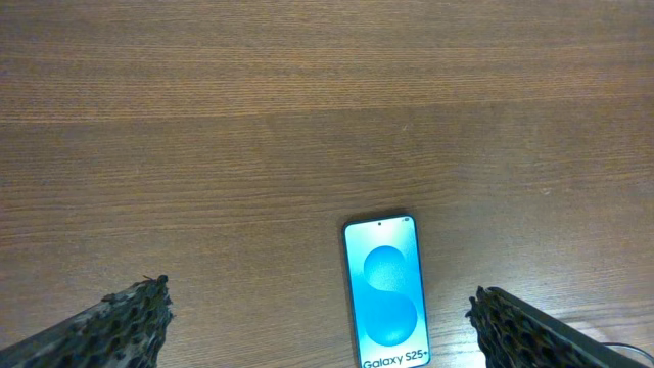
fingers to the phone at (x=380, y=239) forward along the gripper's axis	200 mm
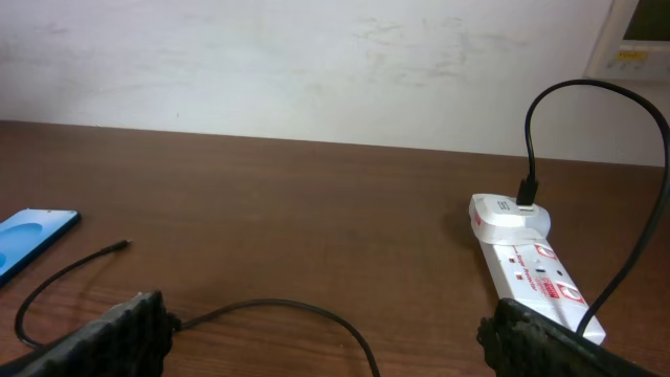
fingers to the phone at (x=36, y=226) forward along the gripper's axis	251 mm
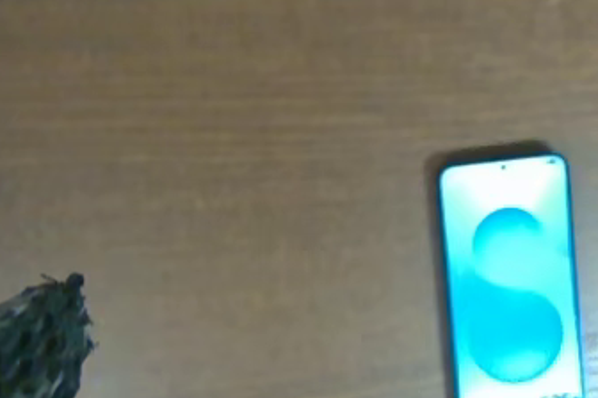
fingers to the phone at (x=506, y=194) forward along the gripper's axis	199 mm
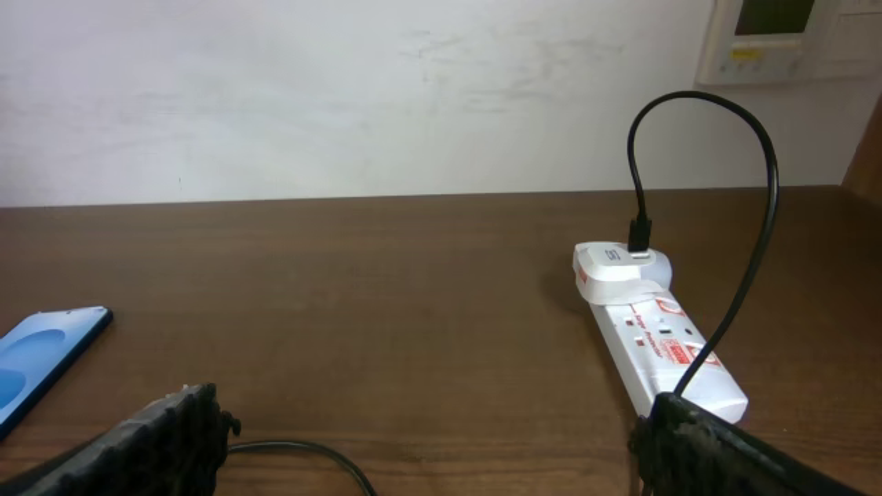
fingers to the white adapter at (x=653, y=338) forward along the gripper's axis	197 mm
